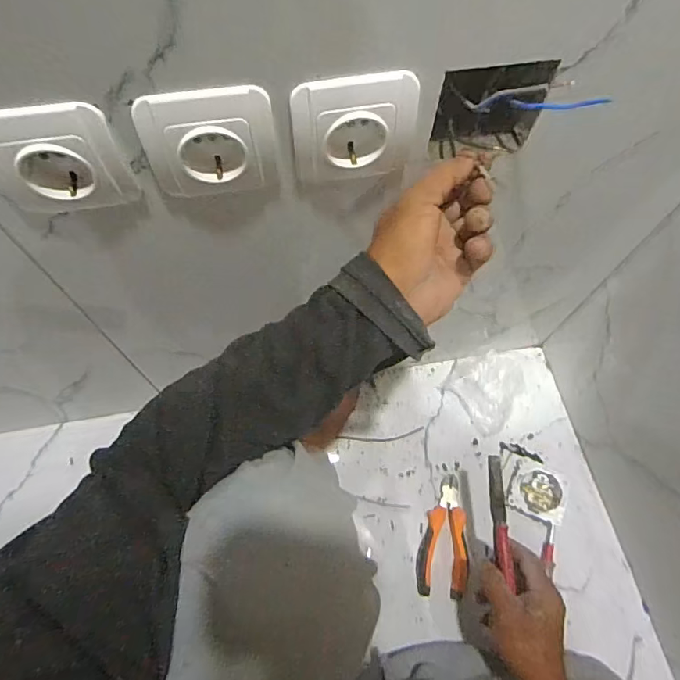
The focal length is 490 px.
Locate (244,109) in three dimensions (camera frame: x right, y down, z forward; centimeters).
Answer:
(-5.6, -13.4, 28.3)

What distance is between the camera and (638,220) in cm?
48.3

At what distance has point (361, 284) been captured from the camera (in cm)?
32.6

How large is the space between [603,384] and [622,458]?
0.097 metres

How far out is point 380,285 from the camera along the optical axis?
322 millimetres

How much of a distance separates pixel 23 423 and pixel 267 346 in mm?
711

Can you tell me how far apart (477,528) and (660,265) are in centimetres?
40.7

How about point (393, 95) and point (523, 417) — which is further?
point (523, 417)

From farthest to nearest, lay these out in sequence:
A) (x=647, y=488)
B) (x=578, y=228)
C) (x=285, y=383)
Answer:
(x=647, y=488) > (x=578, y=228) > (x=285, y=383)

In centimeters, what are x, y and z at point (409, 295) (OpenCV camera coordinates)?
(4.7, -3.0, 32.7)

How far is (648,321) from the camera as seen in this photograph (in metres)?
0.539

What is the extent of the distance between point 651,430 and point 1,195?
0.662 meters

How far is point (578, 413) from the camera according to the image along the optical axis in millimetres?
712

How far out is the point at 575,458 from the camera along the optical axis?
70.7 cm

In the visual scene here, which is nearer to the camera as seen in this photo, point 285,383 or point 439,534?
point 285,383

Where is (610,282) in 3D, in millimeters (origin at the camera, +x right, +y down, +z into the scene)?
(331, -70, 595)

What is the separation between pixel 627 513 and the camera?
2.094 feet

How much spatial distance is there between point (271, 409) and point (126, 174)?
18.0 cm

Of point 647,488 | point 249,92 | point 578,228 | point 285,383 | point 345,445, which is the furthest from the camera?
point 345,445

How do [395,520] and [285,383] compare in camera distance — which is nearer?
[285,383]

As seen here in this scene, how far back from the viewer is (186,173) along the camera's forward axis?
0.313 m

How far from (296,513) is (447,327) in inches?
22.44

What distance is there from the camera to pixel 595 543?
0.665m
